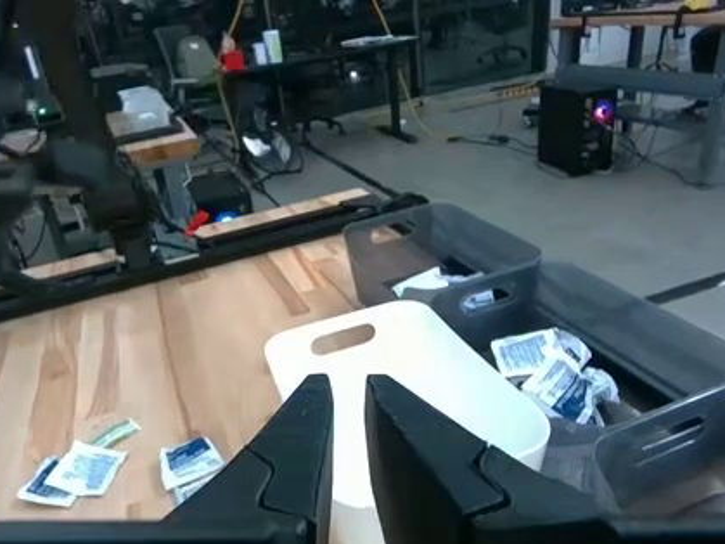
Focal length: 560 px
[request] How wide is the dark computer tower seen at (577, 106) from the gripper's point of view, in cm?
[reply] About 42.2 cm.
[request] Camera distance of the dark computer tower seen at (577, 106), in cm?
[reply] 301.2 cm or so.
